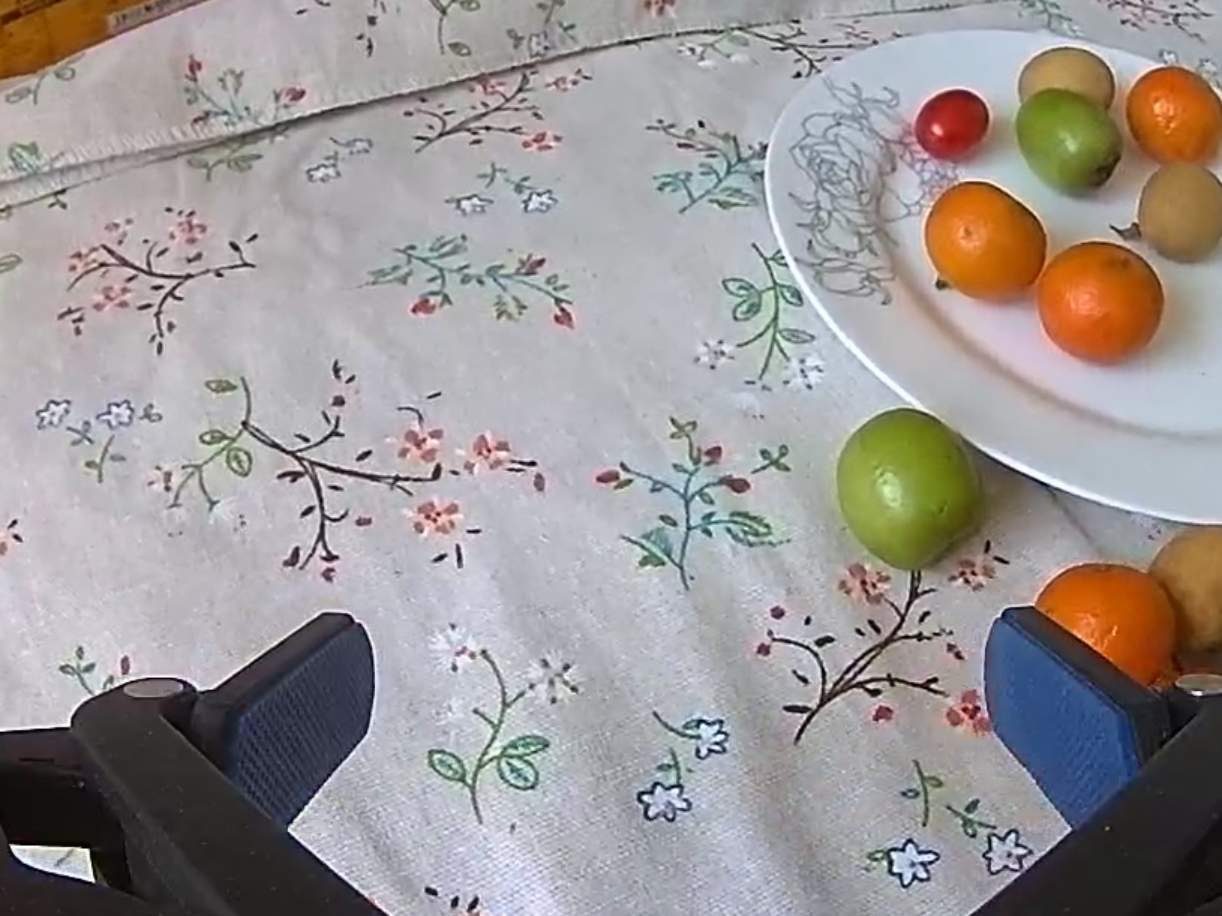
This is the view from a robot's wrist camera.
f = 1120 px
If the true camera distance of the brown fruit @ (1218, 577) were mistakenly recorded as the distance of the red tomato @ (951, 123), would the recorded value for the red tomato @ (951, 123) be too low or too high?
too low
Does moving the brown fruit @ (1218, 577) rightward, as the camera sees it, eat into the gap between it and the red tomato @ (951, 123)?
no
Suppose the brown fruit @ (1218, 577) gets carried past the red tomato @ (951, 123) to its far side. Would it go right or left across the image?
left
Cropping in from just one edge, from which edge, bottom or top, would the green fruit @ (909, 483) survive longer than the red tomato @ (951, 123)?
top
If you ran a tape measure from the lens to each object, which of the red tomato @ (951, 123) or the brown fruit @ (1218, 577) would give the larger reading?
the red tomato
